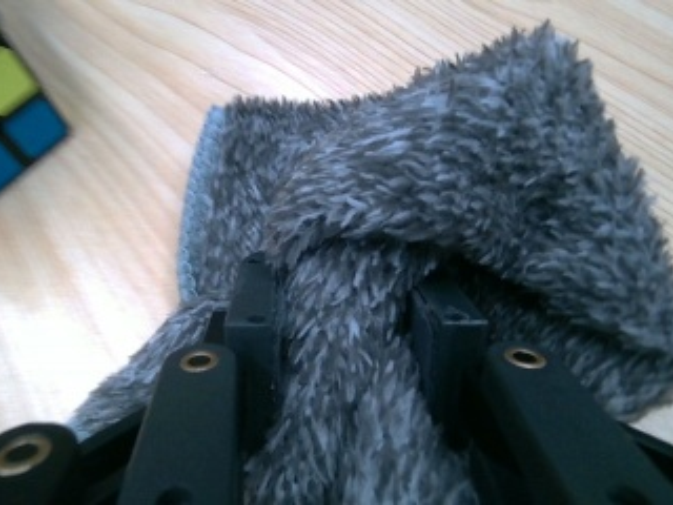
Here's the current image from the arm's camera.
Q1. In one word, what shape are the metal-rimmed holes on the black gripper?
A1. Round

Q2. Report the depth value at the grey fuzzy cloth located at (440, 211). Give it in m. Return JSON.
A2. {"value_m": 0.08}

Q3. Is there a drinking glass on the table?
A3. No, there isn't

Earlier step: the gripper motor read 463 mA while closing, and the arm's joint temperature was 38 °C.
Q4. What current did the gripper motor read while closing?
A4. 463 mA

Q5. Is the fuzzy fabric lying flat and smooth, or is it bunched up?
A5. Bunched up

